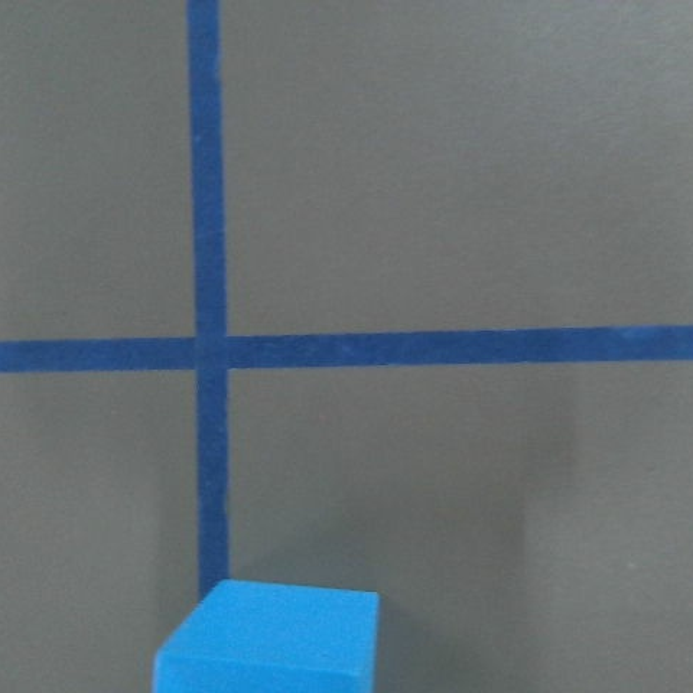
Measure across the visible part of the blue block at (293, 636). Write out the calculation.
True span ≈ 5.2 cm
Edge pixels: (171, 636), (376, 636)
Apparent span = 376 - 171 = 205 px
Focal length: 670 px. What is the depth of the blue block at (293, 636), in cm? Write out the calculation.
Depth = focal length · true span / apparent span = 670 · 5.2 / 205 = 17.0 cm
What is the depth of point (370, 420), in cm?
20.3
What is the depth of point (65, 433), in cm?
21.4
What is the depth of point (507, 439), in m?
0.198
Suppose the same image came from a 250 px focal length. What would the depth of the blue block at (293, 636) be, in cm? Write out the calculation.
Depth = focal length · true span / apparent span = 250 · 5.2 / 205 = 6.3 cm
